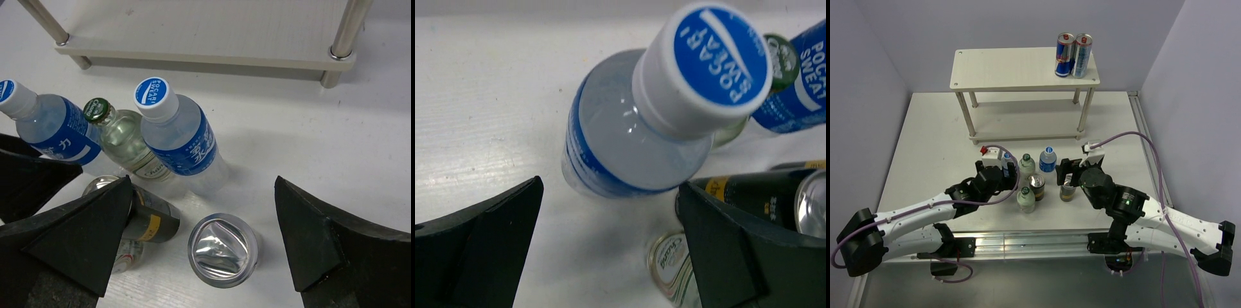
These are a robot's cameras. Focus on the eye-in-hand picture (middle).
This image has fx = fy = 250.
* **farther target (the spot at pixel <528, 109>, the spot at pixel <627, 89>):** spot at pixel <528, 109>
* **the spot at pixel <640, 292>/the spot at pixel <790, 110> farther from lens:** spot at pixel <640, 292>
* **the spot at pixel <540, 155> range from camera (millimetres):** 241
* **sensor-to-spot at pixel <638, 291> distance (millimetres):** 245
